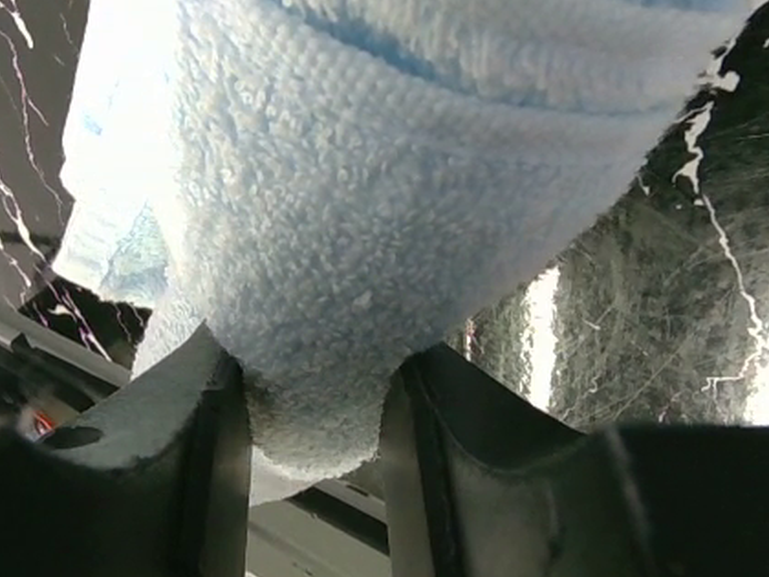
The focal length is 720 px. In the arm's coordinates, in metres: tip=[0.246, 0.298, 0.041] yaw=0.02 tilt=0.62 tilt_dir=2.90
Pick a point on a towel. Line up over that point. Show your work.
Towel: pixel (418, 8)
Spot straight below the gripper: (397, 215)
Error right in the image ≈ 0.026 m
Error up in the image ≈ 0.078 m
Image right, in the arm's axes = (cos(yaw), sin(yaw)) = (cos(0.02), sin(0.02)) = (1.000, 0.020)
Image up, in the arm's axes = (-sin(yaw), cos(yaw)) = (-0.020, 1.000)
Move = error right * image right + error up * image up = 0.026 * (1.000, 0.020) + 0.078 * (-0.020, 1.000) = (0.024, 0.079) m
New position = tip + move = (0.246, 0.298) + (0.024, 0.079) = (0.270, 0.377) m
Length of the move = sqrt(0.024^2 + 0.079^2) = 0.083 m
Lined up before the move (within 0.02 m)? 0.083 >= 0.02, so no
